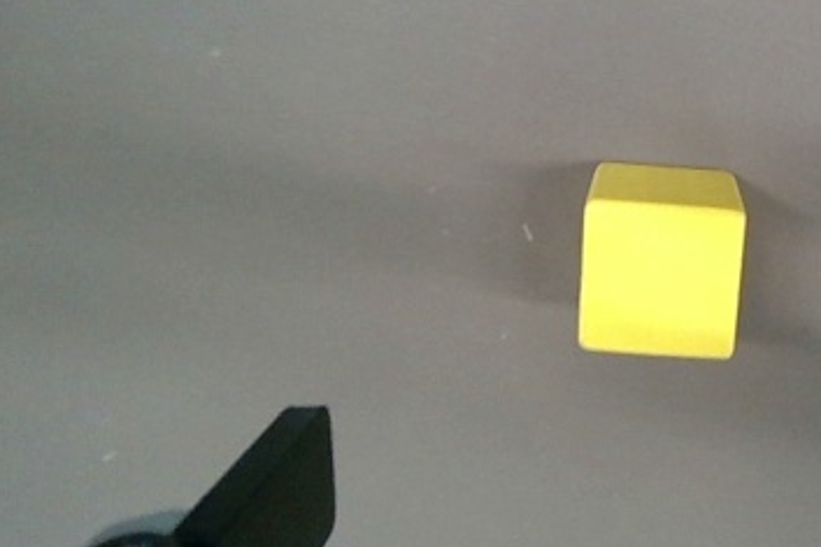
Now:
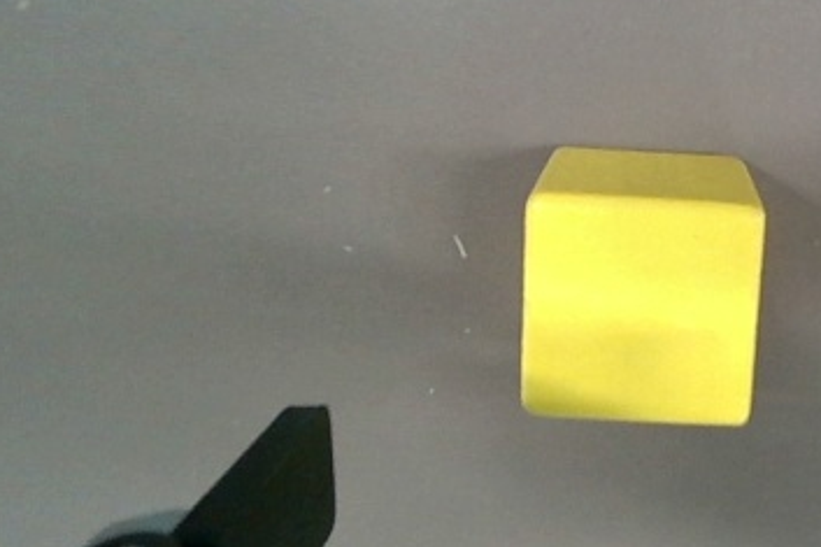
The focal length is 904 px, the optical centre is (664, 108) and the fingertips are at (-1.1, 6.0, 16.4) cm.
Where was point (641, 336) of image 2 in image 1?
[660, 298]
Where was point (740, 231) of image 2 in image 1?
[729, 229]
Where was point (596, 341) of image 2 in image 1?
[631, 301]
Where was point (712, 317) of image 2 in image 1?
[709, 286]
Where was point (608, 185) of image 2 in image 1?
[638, 193]
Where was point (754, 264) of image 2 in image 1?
[738, 252]
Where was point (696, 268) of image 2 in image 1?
[697, 254]
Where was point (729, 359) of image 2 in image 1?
[719, 313]
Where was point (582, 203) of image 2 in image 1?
[621, 207]
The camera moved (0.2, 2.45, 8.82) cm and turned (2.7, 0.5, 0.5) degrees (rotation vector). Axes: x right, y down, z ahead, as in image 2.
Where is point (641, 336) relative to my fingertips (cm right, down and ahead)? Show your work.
Match in image 1: (660, 298)
Lens distortion: small, but the point shifts too little to triangulate reliably
Depth ≈ 18.7 cm
Right of the camera = (x - centre x) · depth / focal length = (641 - 664) · 18.7 / 904 = -0.5 cm
Down from the camera = (y - centre y) · depth / focal length = (336 - 108) · 18.7 / 904 = 4.7 cm
Offset = (right, down, depth) - fingertips = (-0.5, 4.7, 18.7) - (-1.1, 6.0, 16.4) = (0.6, -1.3, 2.3) cm
Would closing now pinch that exact spot? no
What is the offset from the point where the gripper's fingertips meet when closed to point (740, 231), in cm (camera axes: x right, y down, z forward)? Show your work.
Match in image 1: (729, 229)
Lens distortion: small
Without the rotation = (729, 229) rotated by (-2.7, -0.5, -0.5) degrees = (723, 272)
Parallax in y = 272 - 231 = 41 px
Pixels from centre = 272 - 108 = 164 px
Depth = (focal length · move down - pixels from centre · move ahead) / parallax = (904 · 2.45 - 164 · 8.82) / 41 = (2214.8 - 1446.48) / 41 = 768.32 / 41 = 18.7 cm
Right of the camera = (x - centre x) · depth / focal length = (740 - 664) · 18.7 / 904 = 1.6 cm
Down from the camera = (y - centre y) · depth / focal length = (231 - 108) · 18.7 / 904 = 2.5 cm
Offset = (right, down, depth) - fingertips = (1.6, 2.5, 18.7) - (-1.1, 6.0, 16.4) = (2.7, -3.5, 2.3) cm
Would closing now pinch that exact spot? no
